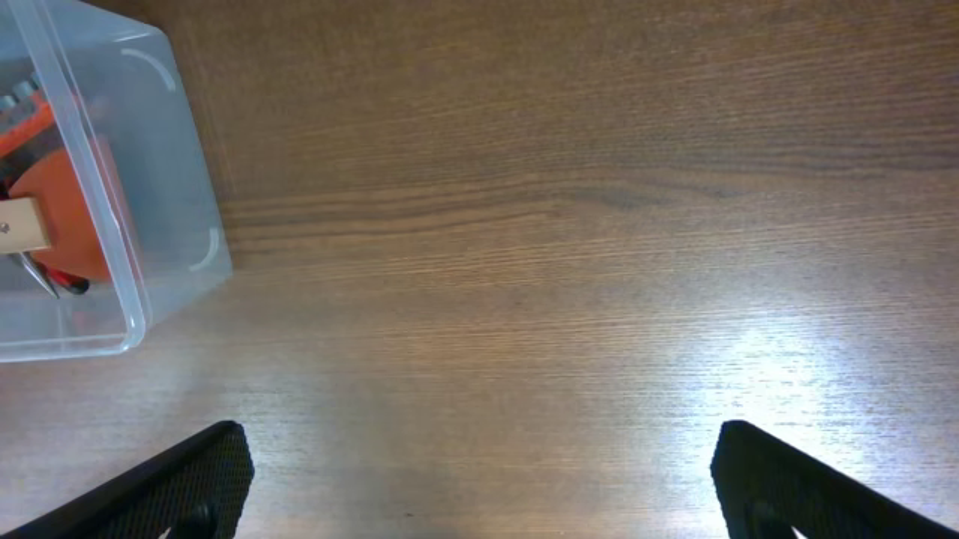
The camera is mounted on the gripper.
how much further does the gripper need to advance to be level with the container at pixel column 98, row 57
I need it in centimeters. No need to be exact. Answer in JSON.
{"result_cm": 19}

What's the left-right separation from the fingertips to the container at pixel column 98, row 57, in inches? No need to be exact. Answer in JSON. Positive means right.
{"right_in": -8}

